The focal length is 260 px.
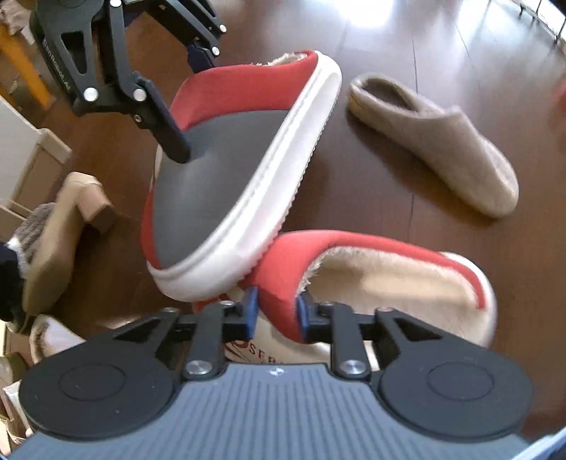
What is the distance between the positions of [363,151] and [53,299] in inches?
19.54

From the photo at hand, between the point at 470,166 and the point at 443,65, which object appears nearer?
the point at 470,166

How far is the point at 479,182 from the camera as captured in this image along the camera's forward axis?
251 mm

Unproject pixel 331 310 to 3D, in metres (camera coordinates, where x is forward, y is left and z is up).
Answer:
(0.090, -0.020, -0.030)

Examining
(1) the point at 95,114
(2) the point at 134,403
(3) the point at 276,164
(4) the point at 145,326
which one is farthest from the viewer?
(1) the point at 95,114

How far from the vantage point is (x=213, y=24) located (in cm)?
17.2

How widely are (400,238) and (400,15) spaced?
58.0cm

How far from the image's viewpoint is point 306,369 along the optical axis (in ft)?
0.189

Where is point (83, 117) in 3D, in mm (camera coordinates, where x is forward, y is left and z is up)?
(417, 410, 234)

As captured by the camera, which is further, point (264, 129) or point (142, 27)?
point (142, 27)

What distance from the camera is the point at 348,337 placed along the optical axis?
0.230 feet

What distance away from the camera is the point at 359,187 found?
0.299 meters

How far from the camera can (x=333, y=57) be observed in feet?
1.261

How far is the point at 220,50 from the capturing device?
1.384 feet

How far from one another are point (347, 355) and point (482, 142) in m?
0.312

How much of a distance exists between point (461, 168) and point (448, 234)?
83 millimetres

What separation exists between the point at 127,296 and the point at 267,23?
57.1 cm

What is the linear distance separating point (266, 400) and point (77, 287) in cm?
38.1

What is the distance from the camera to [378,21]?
427 millimetres

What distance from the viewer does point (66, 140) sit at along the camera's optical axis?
402 millimetres

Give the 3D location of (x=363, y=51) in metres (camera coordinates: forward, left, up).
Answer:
(0.388, -0.159, 0.322)

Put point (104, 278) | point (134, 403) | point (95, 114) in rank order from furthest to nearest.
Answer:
point (95, 114) > point (104, 278) > point (134, 403)
